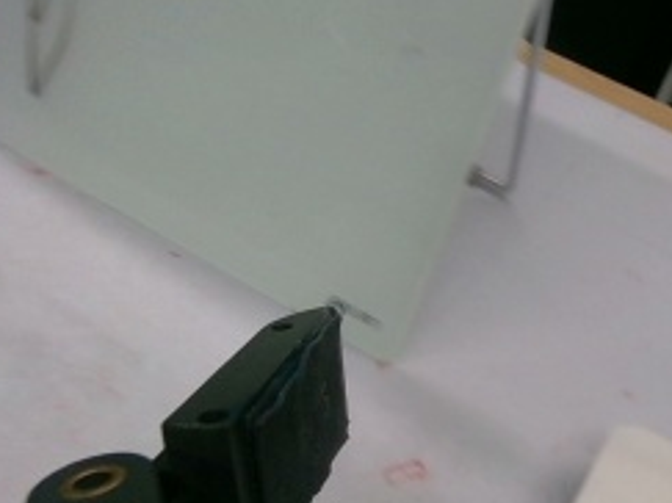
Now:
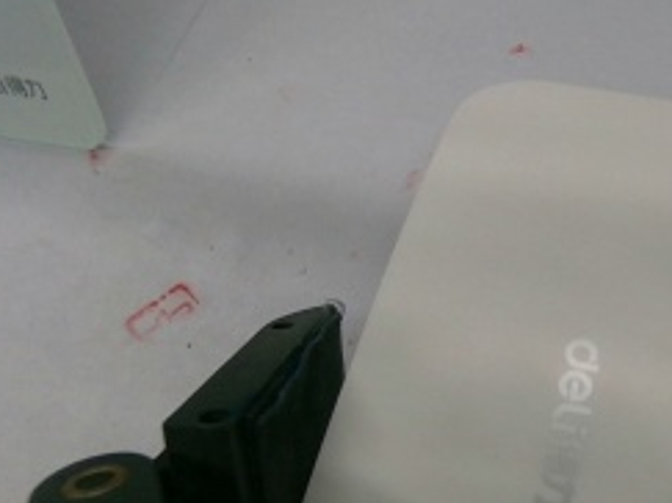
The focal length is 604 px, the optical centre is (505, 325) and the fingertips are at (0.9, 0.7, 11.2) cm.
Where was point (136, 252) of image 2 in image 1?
[396, 432]
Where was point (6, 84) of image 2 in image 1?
[360, 314]
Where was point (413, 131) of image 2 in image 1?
[562, 420]
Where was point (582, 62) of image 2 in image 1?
[661, 415]
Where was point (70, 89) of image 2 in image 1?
[396, 331]
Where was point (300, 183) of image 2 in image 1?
[495, 427]
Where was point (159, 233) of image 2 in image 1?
[410, 426]
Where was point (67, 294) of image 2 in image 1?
[353, 442]
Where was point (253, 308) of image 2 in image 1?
[456, 489]
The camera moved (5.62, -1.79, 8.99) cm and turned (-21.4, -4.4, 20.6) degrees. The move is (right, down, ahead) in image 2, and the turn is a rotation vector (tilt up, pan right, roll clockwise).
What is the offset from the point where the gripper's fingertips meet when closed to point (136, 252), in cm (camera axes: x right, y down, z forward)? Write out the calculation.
Same point in image 1: (396, 432)
Lens distortion: small
Corrected for the turn = (396, 432) rotated by (21.4, 4.4, -20.6) degrees = (447, 232)
Disparity in x = 447 - 136 = 311 px
Pixels from centre = 447 - 505 = -58 px
Depth = (focal length * move right - pixels from centre * move ahead) / disparity = (604 * 5.62 - (-58) * 8.99) / 311 = (3394.48 - (-521.42)) / 311 = 3915.9 / 311 = 12.6 cm
Right of the camera = (x - centre x) * depth / focal length = (136 - 505) * 12.6 / 604 = -7.7 cm
Down from the camera = (y - centre y) * depth / focal length = (252 - 325) * 12.6 / 604 = -1.5 cm
Offset = (right, down, depth) - fingertips = (-7.7, -1.5, 12.6) - (0.9, 0.7, 11.2) = (-8.6, -2.2, 1.4) cm
Is that point where the fingertips would close? no
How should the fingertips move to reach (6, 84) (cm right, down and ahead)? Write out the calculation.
Same point in image 1: (360, 314)
Lens distortion: small
Corrected for the turn = (360, 314) rotated by (21.4, 4.4, -20.6) degrees = (364, 131)
Disparity in x = 364 - 6 = 358 px
Pixels from centre = 364 - 505 = -141 px
Depth = (focal length * move right - pixels from centre * move ahead) / disparity = (604 * 5.62 - (-141) * 8.99) / 358 = (3394.48 - (-1267.59)) / 358 = 4662.07 / 358 = 13.0 cm
Right of the camera = (x - centre x) * depth / focal length = (6 - 505) * 13.0 / 604 = -10.7 cm
Down from the camera = (y - centre y) * depth / focal length = (84 - 325) * 13.0 / 604 = -5.2 cm
Offset = (right, down, depth) - fingertips = (-10.7, -5.2, 13.0) - (0.9, 0.7, 11.2) = (-11.6, -5.9, 1.8) cm
Is that point where the fingertips would close? no
